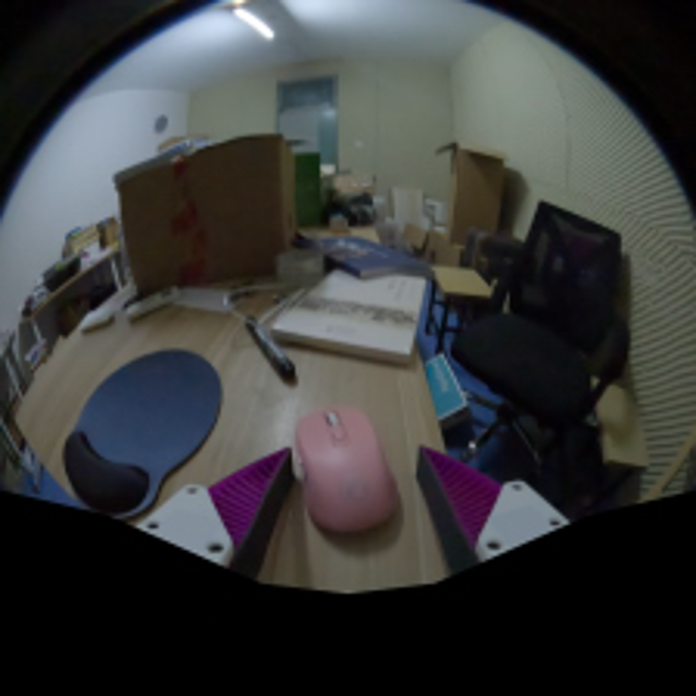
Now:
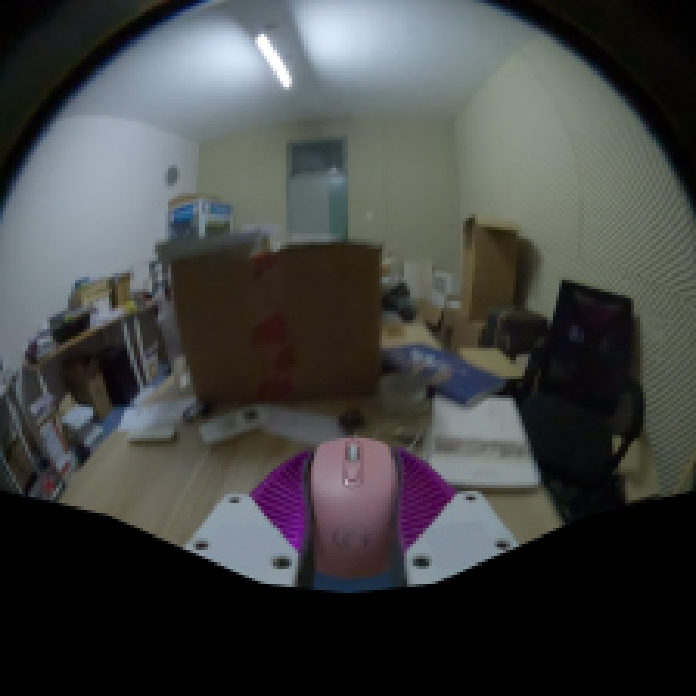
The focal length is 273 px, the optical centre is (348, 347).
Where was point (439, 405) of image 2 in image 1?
[333, 277]
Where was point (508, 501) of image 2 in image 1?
[366, 369]
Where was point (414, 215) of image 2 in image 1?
[406, 145]
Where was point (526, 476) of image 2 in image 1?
[398, 345]
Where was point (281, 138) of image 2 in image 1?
[271, 78]
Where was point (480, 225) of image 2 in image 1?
[461, 150]
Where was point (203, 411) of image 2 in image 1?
[137, 298]
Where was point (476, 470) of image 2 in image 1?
[331, 327]
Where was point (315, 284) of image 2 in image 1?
[220, 174]
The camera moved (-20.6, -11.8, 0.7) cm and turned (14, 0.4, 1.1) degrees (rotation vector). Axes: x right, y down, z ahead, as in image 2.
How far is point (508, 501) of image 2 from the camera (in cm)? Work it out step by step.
Same point in image 1: (366, 369)
Lens distortion: too large to triangulate
Depth ≈ 27.8 cm
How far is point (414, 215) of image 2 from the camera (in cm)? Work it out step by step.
Same point in image 1: (406, 145)
Lens distortion: too large to triangulate
Depth ≈ 335.1 cm
